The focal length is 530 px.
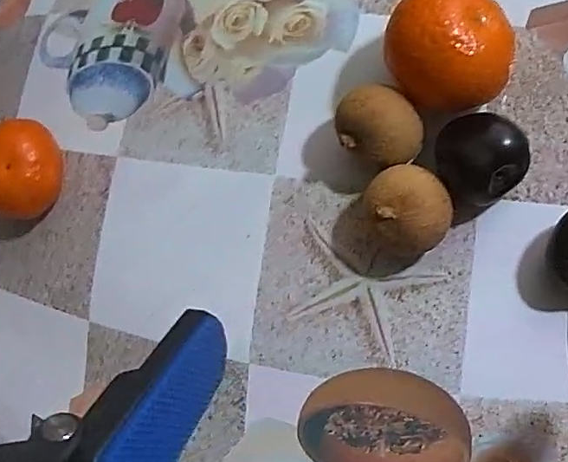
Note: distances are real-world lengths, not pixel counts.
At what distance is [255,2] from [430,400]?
0.154 meters

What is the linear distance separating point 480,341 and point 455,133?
0.207ft

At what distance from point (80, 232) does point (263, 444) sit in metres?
0.103

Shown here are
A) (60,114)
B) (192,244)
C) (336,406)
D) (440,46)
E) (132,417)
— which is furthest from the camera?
(60,114)

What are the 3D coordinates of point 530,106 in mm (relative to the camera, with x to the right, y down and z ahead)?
(79, -40, 155)

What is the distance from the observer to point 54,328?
0.648 ft

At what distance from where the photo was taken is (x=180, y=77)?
195 mm

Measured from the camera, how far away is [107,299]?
0.627 ft

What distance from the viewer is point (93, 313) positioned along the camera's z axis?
192 mm

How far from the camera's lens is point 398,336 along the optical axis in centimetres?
15.8

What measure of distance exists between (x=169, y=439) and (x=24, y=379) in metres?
0.139

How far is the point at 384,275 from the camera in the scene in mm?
163

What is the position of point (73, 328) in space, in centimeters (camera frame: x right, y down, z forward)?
(-8.4, 3.9, 19.4)

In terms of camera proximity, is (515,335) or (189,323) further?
(515,335)

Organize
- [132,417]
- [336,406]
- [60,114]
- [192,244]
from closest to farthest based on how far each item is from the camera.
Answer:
1. [132,417]
2. [336,406]
3. [192,244]
4. [60,114]

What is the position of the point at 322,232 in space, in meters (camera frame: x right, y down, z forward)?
(0.012, 0.001, 0.170)

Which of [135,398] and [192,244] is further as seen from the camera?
[192,244]

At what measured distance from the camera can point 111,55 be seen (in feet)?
0.679

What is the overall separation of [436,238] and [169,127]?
0.351 ft

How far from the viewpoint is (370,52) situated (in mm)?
173

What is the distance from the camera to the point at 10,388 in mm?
201

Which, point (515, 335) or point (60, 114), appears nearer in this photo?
point (515, 335)
